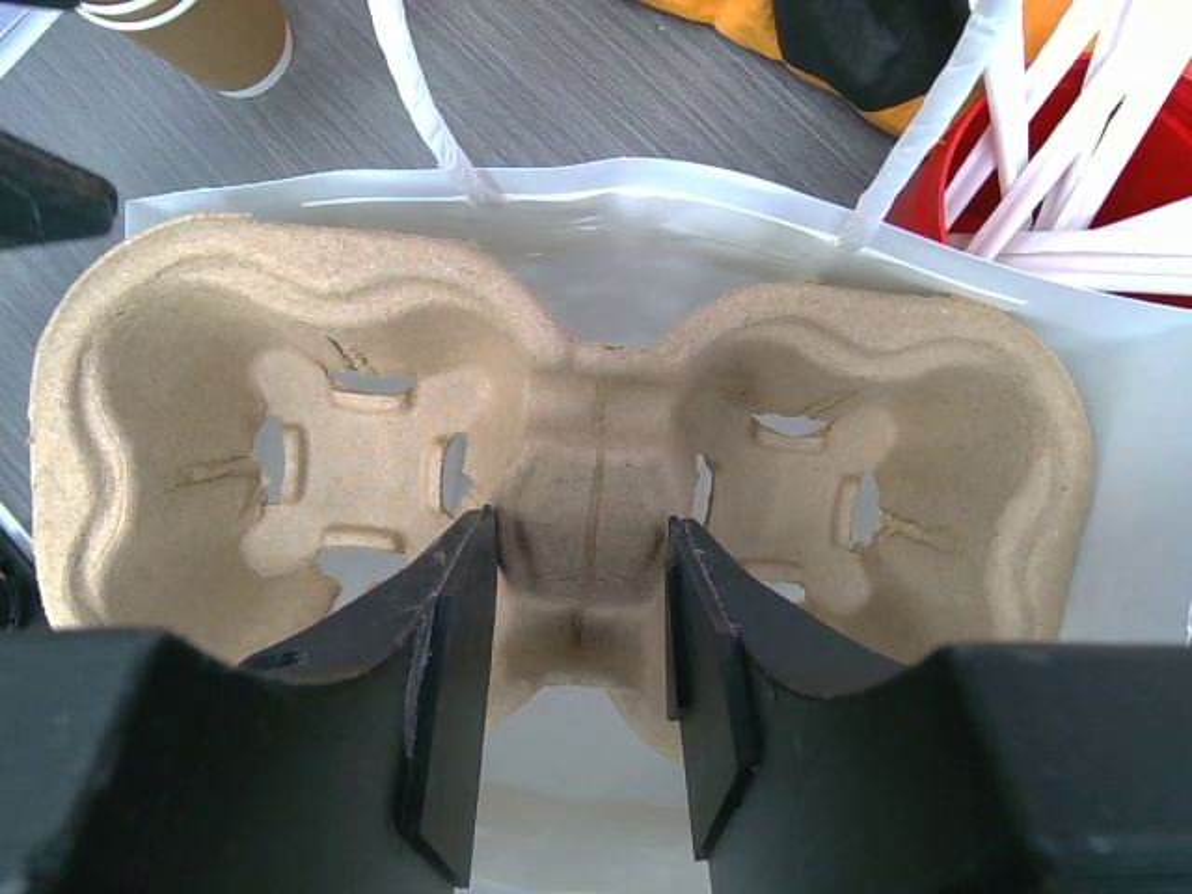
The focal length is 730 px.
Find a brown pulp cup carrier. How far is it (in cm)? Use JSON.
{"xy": [213, 325], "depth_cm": 14.8}
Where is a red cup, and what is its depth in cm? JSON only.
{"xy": [1157, 177], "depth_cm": 26.6}
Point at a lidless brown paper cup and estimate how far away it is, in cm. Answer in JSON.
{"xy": [230, 45], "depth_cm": 38.1}
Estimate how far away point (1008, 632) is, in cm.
15.5
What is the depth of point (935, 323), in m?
0.143
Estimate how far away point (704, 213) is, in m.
0.143
